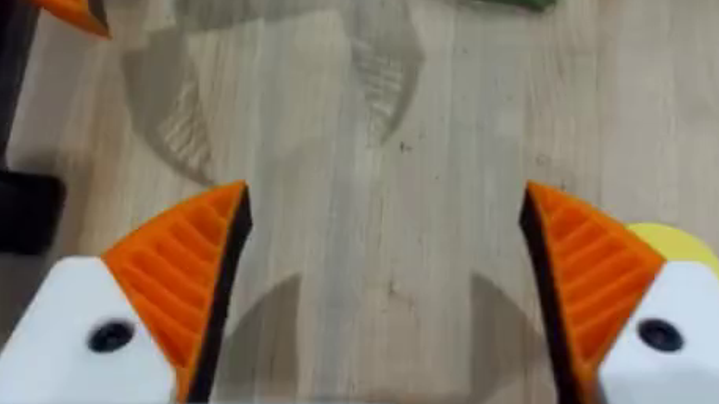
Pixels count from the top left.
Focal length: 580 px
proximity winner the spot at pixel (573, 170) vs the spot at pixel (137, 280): the spot at pixel (137, 280)
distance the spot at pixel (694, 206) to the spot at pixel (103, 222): 35 centimetres
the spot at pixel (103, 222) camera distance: 34 centimetres
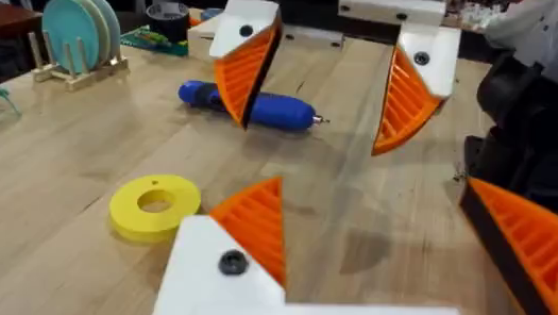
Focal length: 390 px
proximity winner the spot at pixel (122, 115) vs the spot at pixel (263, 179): the spot at pixel (263, 179)
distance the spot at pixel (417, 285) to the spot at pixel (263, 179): 21 centimetres
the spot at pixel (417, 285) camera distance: 35 centimetres
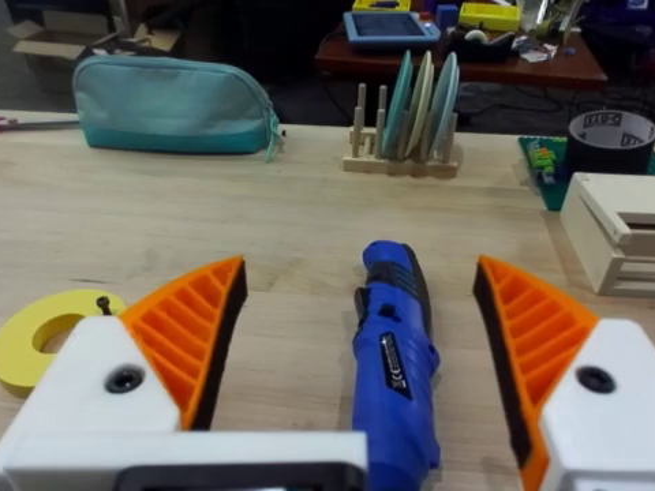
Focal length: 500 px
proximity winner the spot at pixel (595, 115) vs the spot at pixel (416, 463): the spot at pixel (416, 463)
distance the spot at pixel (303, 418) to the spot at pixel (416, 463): 9 centimetres
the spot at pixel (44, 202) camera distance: 52 centimetres
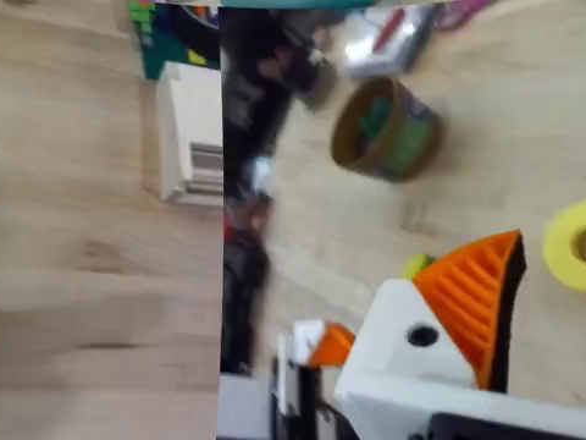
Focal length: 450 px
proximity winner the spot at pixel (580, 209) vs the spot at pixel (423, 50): the spot at pixel (580, 209)
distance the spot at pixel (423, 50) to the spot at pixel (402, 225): 19 centimetres
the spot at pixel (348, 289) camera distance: 44 centimetres
